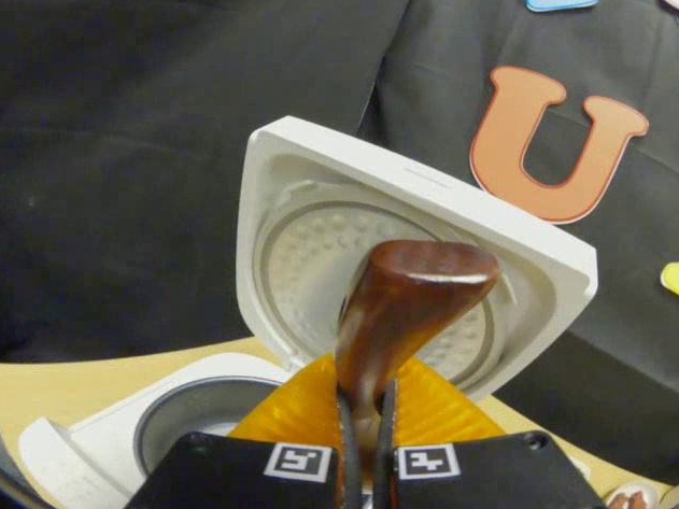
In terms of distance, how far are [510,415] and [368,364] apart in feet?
1.99

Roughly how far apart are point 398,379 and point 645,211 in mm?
622

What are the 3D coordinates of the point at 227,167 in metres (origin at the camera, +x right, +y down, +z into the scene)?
(-0.249, -0.211, 0.711)

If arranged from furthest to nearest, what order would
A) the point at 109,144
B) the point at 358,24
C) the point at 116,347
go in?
the point at 116,347
the point at 109,144
the point at 358,24

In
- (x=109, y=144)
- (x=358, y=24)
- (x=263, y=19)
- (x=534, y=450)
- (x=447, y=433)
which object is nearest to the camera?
(x=534, y=450)

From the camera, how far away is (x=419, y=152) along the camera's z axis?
69.7 cm

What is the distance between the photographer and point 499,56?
544mm

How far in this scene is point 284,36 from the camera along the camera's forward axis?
55.9cm

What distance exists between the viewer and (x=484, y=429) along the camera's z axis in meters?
0.08

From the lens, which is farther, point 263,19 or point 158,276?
point 158,276

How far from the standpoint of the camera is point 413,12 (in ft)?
2.05

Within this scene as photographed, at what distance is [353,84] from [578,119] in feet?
1.72

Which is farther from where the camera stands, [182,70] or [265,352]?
[182,70]

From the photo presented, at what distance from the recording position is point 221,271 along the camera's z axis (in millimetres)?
858

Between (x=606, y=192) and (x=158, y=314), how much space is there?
1.14 m

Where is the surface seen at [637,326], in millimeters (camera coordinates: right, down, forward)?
(535, 174, 442)

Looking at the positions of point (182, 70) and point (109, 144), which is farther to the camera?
point (109, 144)

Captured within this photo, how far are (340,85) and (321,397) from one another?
0.79m

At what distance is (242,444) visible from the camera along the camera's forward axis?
0.07 m

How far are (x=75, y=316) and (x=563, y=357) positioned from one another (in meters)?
1.26

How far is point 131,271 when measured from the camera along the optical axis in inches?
32.56

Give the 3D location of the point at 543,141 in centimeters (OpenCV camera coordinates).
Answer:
(38.7, -23.4, 53.7)

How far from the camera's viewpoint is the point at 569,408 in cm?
51.3
